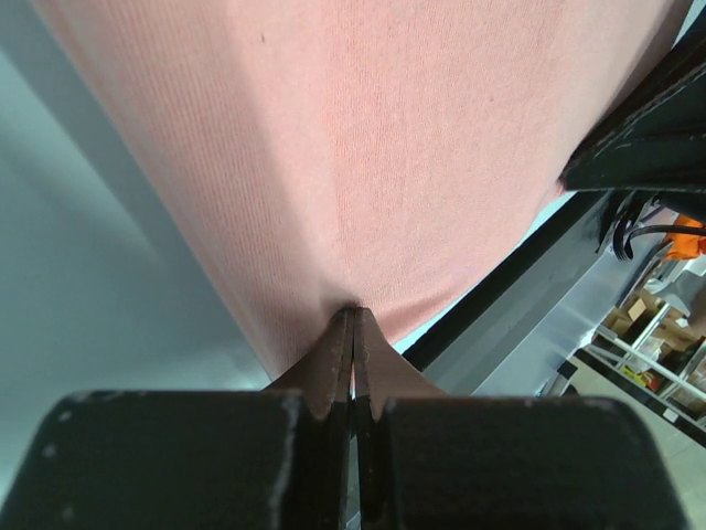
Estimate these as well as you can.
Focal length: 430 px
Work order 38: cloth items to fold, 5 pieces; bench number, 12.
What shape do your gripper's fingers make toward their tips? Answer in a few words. A tapering point
What's the distance to the spot at pixel (24, 303) from the camera position? I need it in centimetres. Just the number. 7.4
Tell me the distance from the camera to the spot at pixel (580, 338). I need it in centimetres. Just the number. 73.2
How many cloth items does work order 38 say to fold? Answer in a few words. 5 pieces
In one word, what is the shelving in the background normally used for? Storage
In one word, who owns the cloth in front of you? Unknown
Give the 3D distance separating the pink fabric near (364, 144) and the spot at pixel (519, 306). I need it in centimetres. Just the number. 24.3
Depth estimate for the pink fabric near (364, 144), please. I need it in centimetres. Just the number. 10.5
